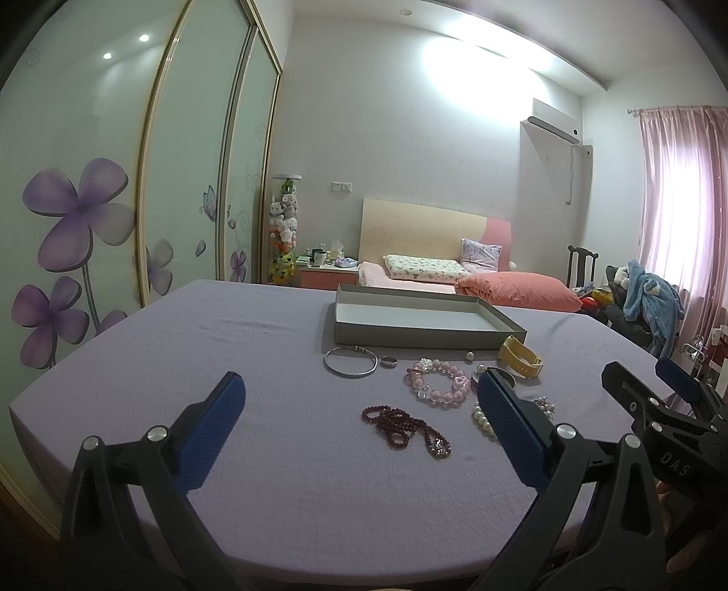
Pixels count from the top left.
(1) Which is nearer in depth, pixel (557, 429) or pixel (554, 148)? Tell me briefly.
Solution: Pixel (557, 429).
(2) In this picture, how far from the camera is pixel (549, 355)? Tell me briefly.
Solution: Somewhere near 41.1 centimeters.
(3) camera to pixel (414, 318) distance pls
Tell me briefly.
Solution: Roughly 53.7 centimeters.
(4) Verify: pixel (250, 137) has smaller depth from the camera than pixel (458, 358).
Solution: nope
(5) Pixel (339, 418) — depth? Tell me briefly.
Solution: The camera is 25.4 centimeters from pixel (339, 418).
